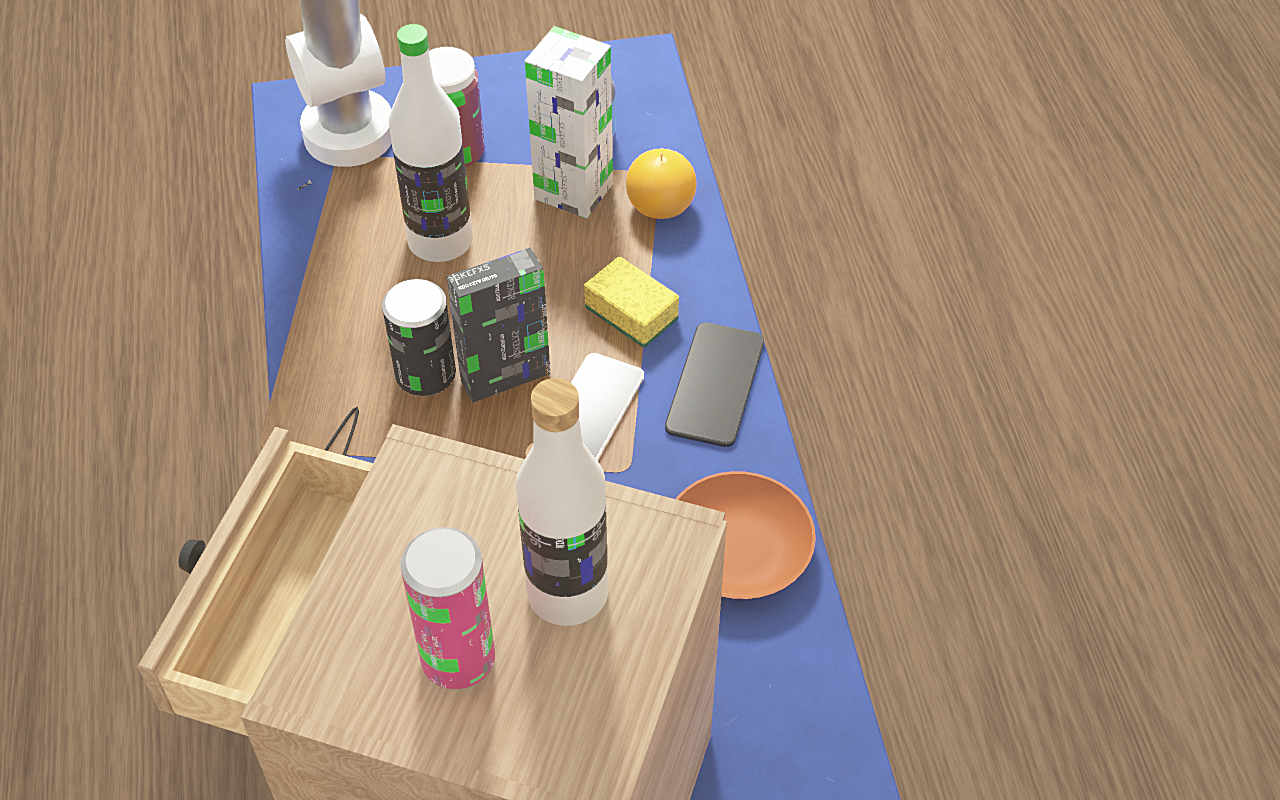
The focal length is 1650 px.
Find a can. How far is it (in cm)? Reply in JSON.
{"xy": [449, 607], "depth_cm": 107.3}
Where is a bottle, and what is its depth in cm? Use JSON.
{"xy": [562, 512], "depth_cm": 108.4}
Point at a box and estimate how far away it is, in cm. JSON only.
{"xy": [500, 323], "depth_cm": 169.6}
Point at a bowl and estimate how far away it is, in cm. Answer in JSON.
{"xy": [757, 531], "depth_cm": 166.9}
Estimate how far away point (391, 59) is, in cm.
327.0
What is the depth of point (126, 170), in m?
3.079
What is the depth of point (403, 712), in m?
1.154
